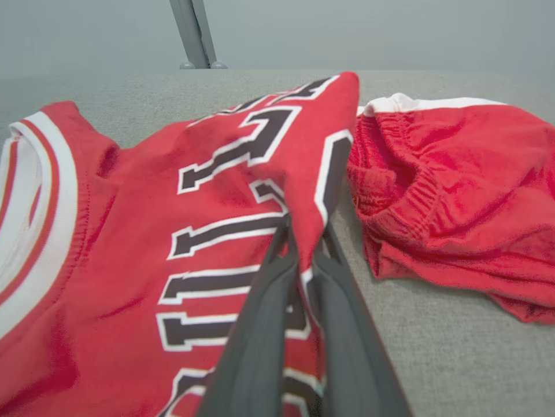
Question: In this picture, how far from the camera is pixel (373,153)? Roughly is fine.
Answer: ~17cm

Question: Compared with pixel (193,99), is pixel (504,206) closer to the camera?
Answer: yes

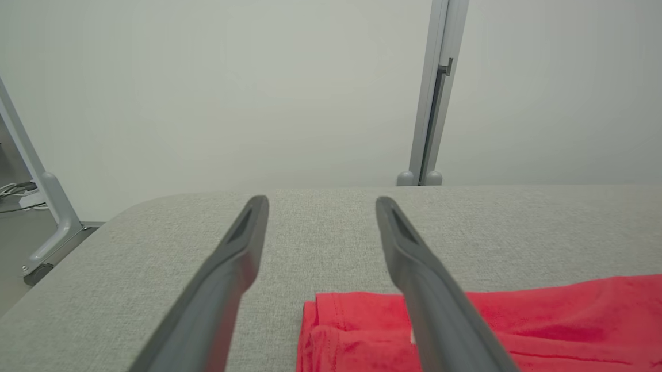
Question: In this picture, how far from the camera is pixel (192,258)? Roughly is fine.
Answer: ~28cm

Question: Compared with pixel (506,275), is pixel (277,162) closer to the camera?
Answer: no

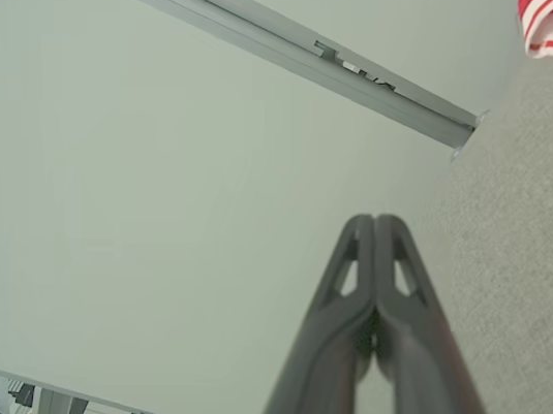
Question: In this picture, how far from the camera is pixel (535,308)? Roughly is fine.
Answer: ~23cm

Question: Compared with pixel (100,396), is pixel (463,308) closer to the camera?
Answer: yes

